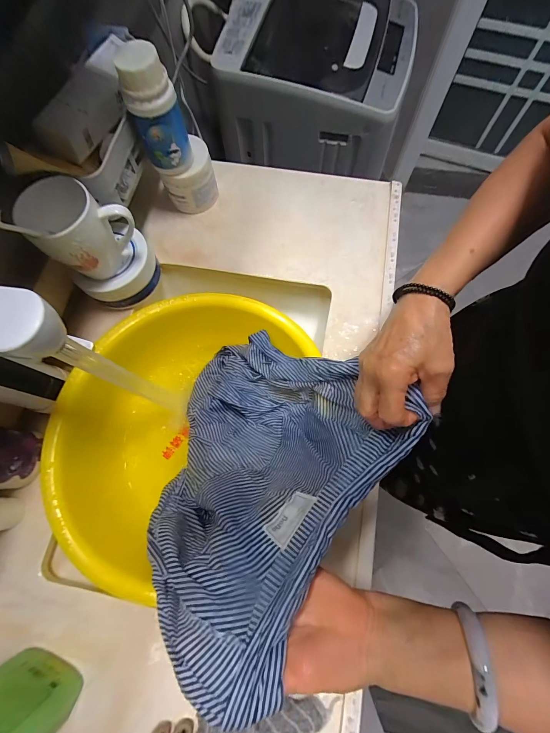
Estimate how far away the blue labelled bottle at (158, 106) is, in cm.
39.4
